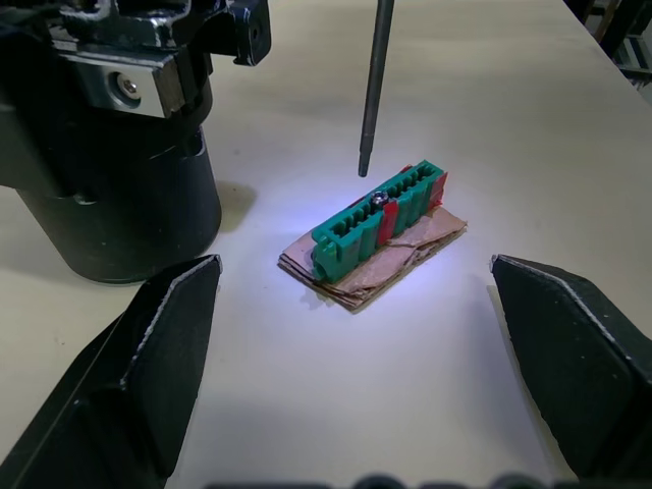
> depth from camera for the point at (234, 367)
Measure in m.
Around 0.091 m
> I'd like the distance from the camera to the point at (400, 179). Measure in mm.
Around 112 mm
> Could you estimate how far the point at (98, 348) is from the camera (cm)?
Around 6.3 cm
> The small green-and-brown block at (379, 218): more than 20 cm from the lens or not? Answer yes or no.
No
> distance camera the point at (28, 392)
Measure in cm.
Around 8.6 cm
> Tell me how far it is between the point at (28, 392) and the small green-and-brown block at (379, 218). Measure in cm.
Around 8.9 cm
